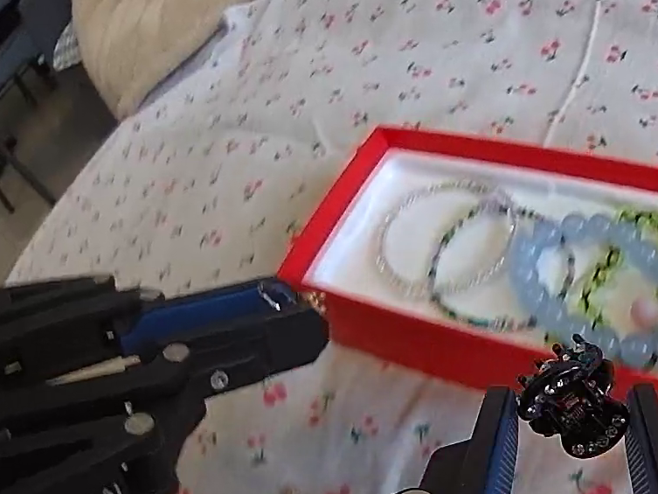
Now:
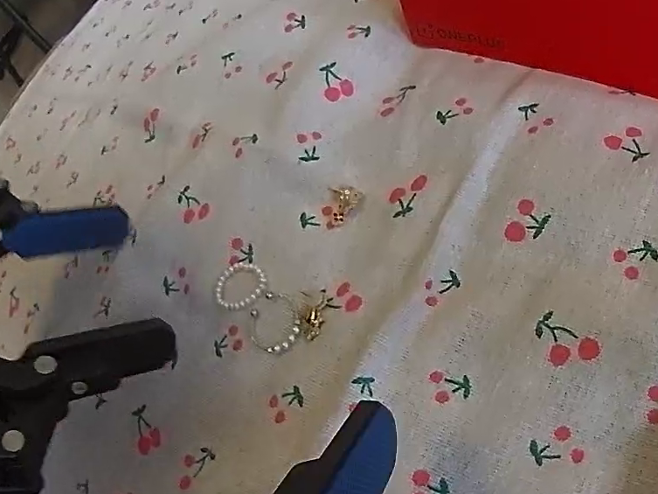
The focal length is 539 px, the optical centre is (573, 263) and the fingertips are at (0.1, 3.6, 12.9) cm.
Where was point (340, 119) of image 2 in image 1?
[278, 424]
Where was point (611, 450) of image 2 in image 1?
out of view
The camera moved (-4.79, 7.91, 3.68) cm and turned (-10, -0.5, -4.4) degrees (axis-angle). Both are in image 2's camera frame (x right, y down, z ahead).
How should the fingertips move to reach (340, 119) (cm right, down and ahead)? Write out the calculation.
Same point in image 1: (278, 424)
Lens distortion: too large to triangulate
Depth by eye ≈ 18.4 cm
Right of the camera ≈ -8.8 cm
Down from the camera ≈ -5.4 cm
Offset = (right, down, depth) − fingertips = (-8.8, -5.4, 18.4) − (0.1, 3.6, 12.9) = (-8.9, -9.0, 5.5) cm
Would closing now pinch that exact spot? no
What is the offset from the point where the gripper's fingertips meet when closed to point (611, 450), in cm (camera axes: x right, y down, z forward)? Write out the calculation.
Same point in image 1: out of view, so can't triangulate
Depth by eye ≈ 13.5 cm
Right of the camera ≈ 1.0 cm
Down from the camera ≈ 4.9 cm
Offset = (right, down, depth) − fingertips = (1.0, 4.9, 13.5) − (0.1, 3.6, 12.9) = (0.9, 1.3, 0.6) cm
Would closing now pinch that exact spot? maybe
